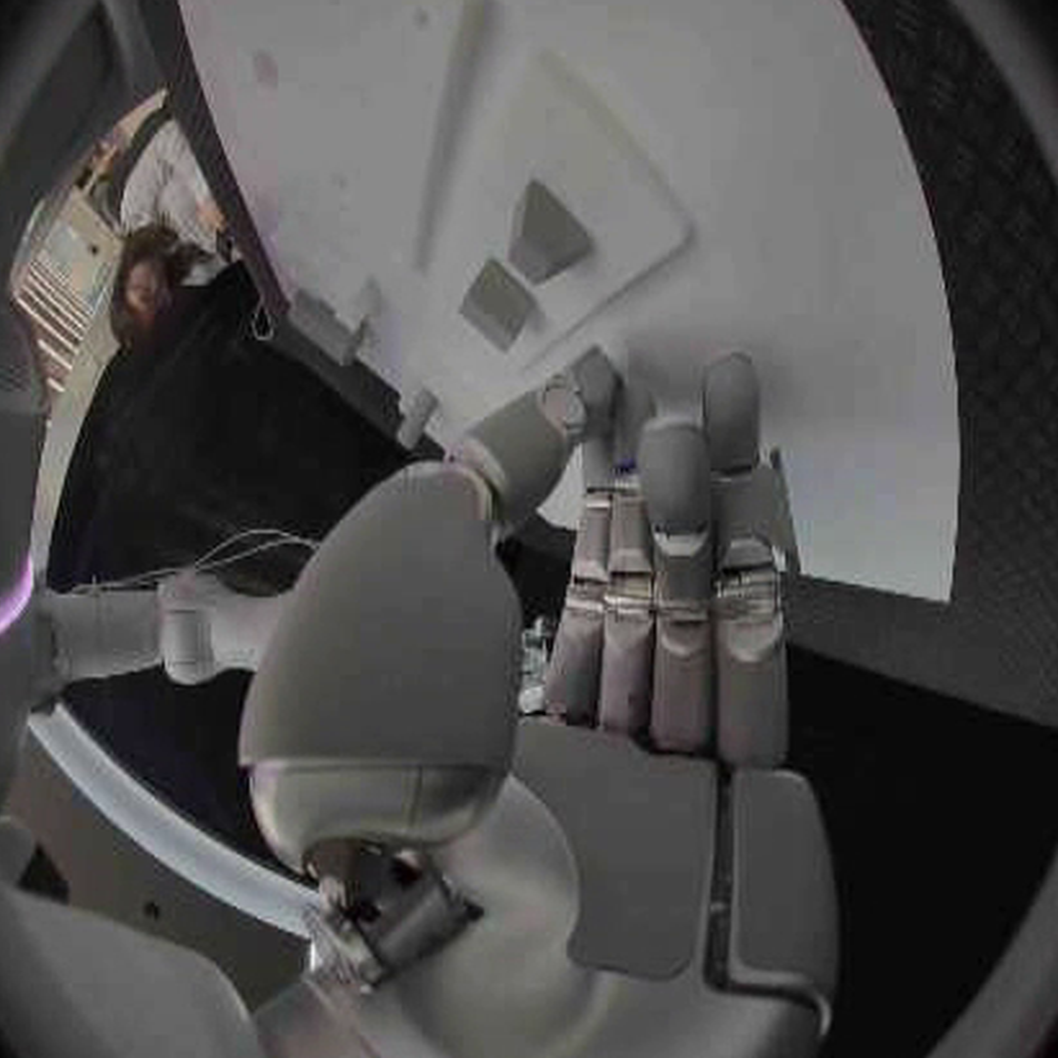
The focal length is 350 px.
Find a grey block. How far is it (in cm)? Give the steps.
Position in the image: (549, 238)
Edges: (515, 211), (570, 266)
Span in pixels = sqrt((570 - 515)^2 + (266 - 211)^2) = 78 px
Real span ≈ 1.8 cm
Distance = focal length * real span / span in pixels = 350 * 1.8 / 78 = 8.1 cm
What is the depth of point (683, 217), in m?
0.069
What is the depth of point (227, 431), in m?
0.654
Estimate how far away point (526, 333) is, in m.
0.135
